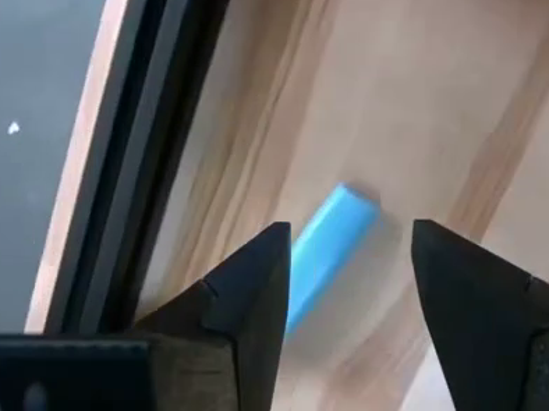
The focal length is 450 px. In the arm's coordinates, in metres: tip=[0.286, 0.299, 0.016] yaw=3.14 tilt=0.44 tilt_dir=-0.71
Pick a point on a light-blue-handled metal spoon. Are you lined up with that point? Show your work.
Light-blue-handled metal spoon: pixel (328, 251)
Going straight down, the gripper lands at: (372, 230)
Gap right in the image ≈ -0.012 m
Gap up in the image ≈ -0.006 m
Image right, in the arm's axes = (cos(yaw), sin(yaw)) = (cos(3.14), sin(3.14)) = (-1.000, 0.002)
Image up, in the arm's axes = (-sin(yaw), cos(yaw)) = (-0.002, -1.000)
Move = gap right · image right + gap up · image up = -0.012 · (-1.000, 0.002) + (-0.006) · (-0.002, -1.000) = (0.012, 0.006) m
Target = tip + move = (0.286, 0.299) + (0.012, 0.006) = (0.298, 0.305) m
Length of the move = √(0.012² + 0.006²) = 0.013 m
Lined up (within 0.02 m)? 0.013 < 0.02, so yes
